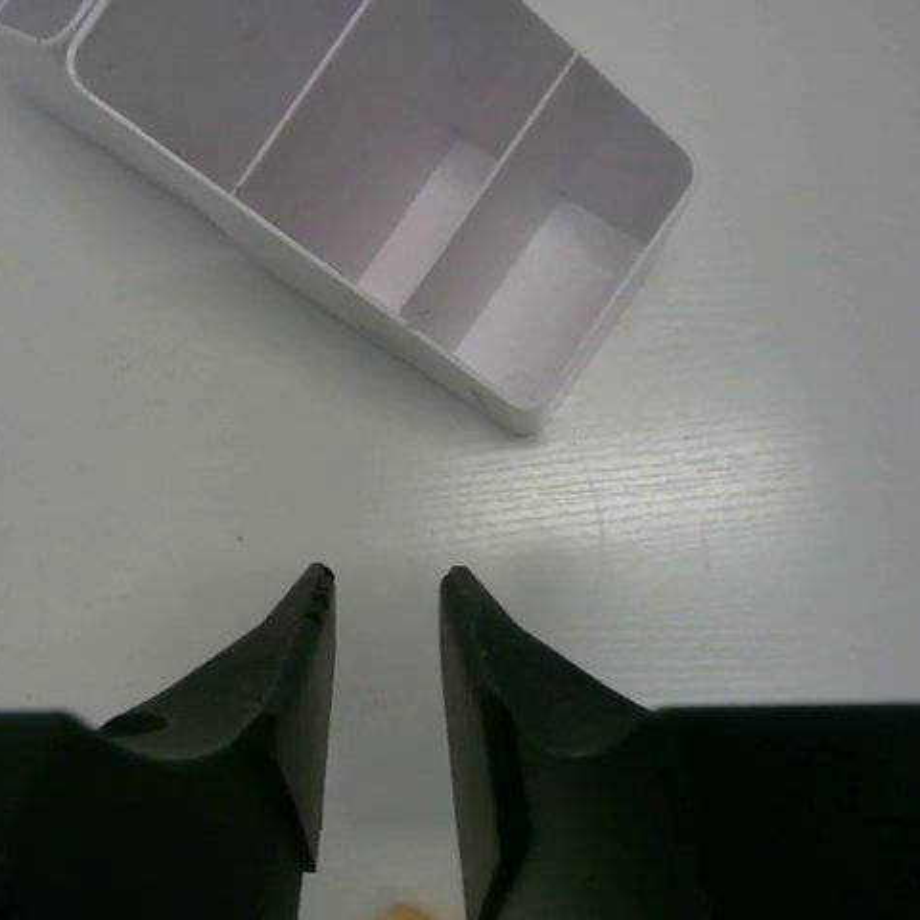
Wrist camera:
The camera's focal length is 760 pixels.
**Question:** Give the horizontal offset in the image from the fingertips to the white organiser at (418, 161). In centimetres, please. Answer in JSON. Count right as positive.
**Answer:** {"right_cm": 1.2}

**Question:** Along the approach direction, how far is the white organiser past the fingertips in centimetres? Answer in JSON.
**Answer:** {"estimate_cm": 19.4}

